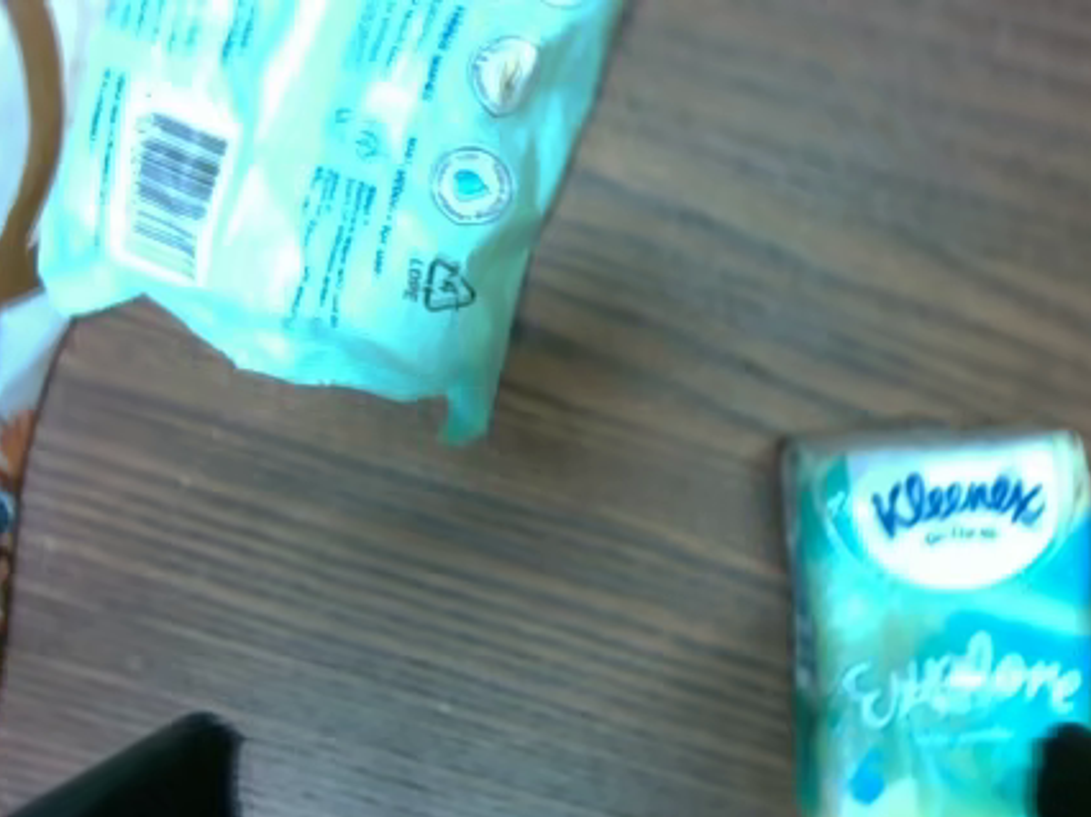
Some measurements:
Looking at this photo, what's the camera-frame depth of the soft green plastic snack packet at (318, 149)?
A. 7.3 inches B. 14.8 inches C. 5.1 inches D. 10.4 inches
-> C
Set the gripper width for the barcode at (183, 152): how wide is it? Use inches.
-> 0.5 inches
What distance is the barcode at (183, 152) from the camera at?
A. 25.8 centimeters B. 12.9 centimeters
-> B
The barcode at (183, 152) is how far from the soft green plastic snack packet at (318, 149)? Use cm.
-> 2.1 centimeters
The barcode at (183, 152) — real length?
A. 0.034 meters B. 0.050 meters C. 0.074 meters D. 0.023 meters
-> D
